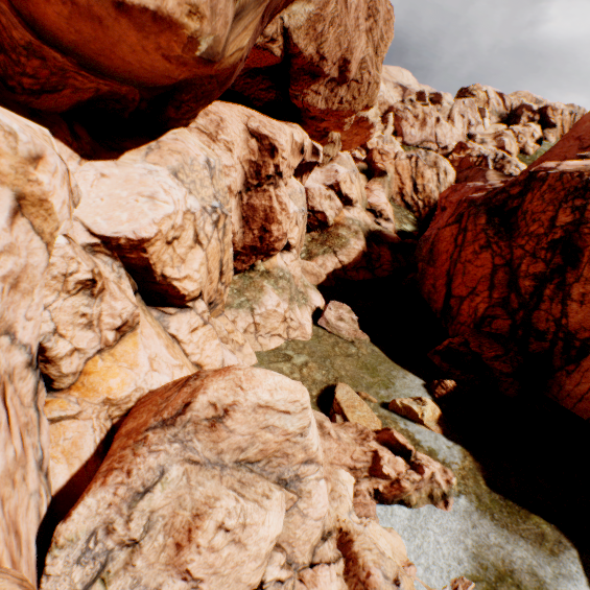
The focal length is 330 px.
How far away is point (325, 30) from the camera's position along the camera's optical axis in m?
18.5

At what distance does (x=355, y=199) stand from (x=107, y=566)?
32285 mm

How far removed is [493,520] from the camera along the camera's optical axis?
1160 centimetres

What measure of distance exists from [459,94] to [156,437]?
82963 millimetres

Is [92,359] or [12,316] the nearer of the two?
[12,316]

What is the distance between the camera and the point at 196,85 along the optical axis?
10.9 m

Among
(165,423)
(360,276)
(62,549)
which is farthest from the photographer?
(360,276)

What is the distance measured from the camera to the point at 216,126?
14232mm

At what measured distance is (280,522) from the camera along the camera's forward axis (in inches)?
265

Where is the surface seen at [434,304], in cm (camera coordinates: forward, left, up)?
(2589, -1079, -74)

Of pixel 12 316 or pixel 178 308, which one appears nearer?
pixel 12 316

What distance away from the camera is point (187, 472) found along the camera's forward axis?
21.1 feet

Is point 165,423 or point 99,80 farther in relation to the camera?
point 99,80

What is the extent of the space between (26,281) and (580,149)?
52902 millimetres

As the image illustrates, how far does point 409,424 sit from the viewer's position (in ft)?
50.8

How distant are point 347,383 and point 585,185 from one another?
639 inches

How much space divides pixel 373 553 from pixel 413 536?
3469 millimetres

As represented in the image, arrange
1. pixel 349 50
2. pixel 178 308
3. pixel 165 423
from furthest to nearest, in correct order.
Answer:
pixel 349 50 > pixel 178 308 > pixel 165 423

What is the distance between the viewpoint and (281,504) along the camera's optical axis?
6.90 meters

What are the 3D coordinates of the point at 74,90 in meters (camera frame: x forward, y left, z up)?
(8.80, 5.72, 5.30)

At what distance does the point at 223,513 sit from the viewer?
239 inches

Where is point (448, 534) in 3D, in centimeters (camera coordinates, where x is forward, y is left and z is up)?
(1115, -522, -814)

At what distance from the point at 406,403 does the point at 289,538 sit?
9.84 m
